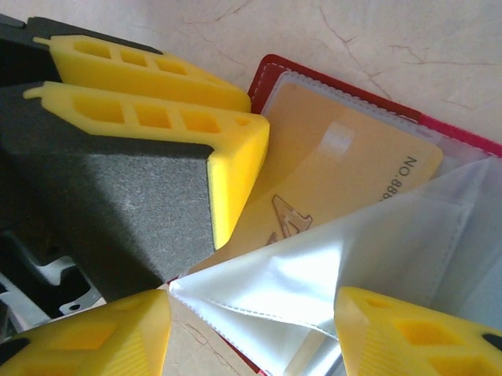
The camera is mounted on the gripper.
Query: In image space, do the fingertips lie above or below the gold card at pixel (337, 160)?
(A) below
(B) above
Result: (A) below
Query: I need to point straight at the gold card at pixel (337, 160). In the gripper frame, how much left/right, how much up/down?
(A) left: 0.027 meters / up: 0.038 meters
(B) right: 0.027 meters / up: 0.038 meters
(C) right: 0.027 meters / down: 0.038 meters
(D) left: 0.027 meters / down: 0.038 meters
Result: (B) right: 0.027 meters / up: 0.038 meters
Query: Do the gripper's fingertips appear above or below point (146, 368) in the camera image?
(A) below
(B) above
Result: (B) above
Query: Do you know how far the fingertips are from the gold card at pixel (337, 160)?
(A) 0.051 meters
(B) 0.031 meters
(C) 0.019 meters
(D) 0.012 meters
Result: (A) 0.051 meters
